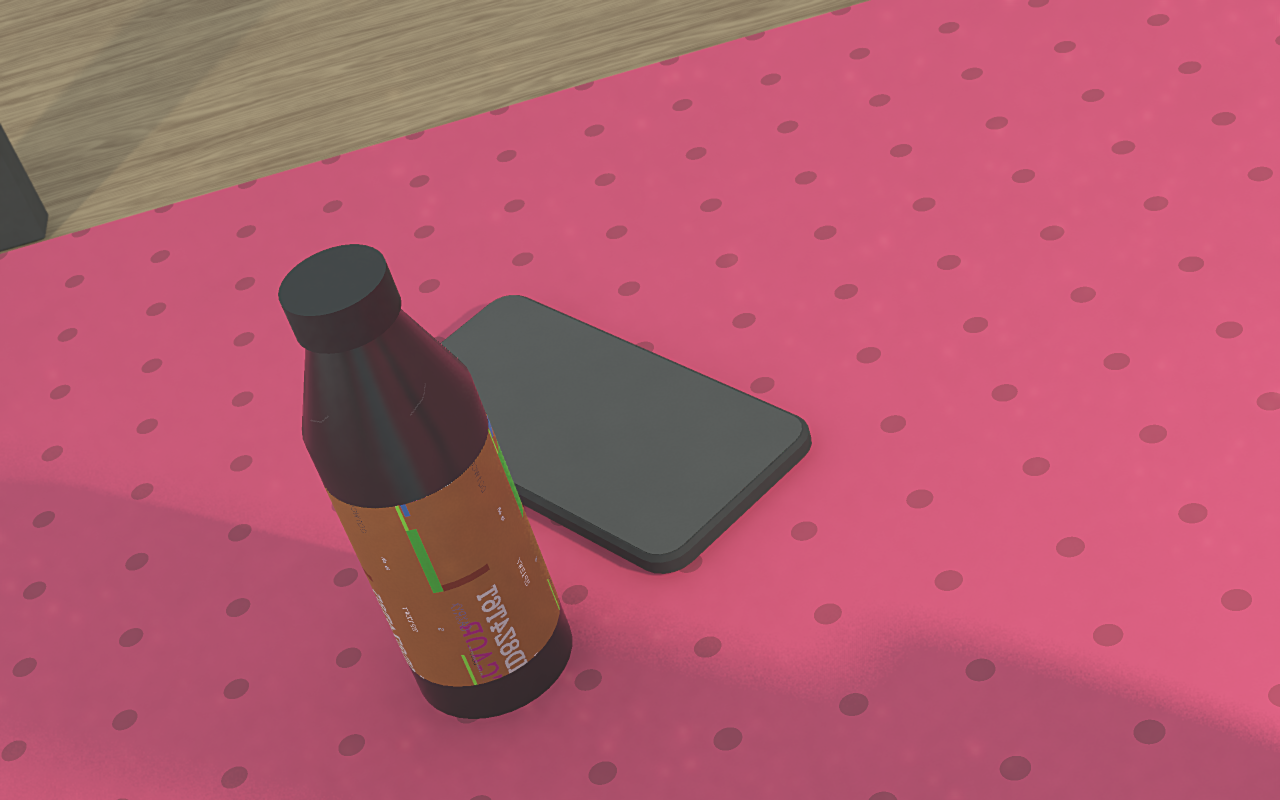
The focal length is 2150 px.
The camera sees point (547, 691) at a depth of 645 mm.
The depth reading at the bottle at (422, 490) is 585 mm.
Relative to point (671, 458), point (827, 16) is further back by 197 mm.
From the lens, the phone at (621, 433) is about 714 mm away.
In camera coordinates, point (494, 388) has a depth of 749 mm.
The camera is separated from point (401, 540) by 596 mm.
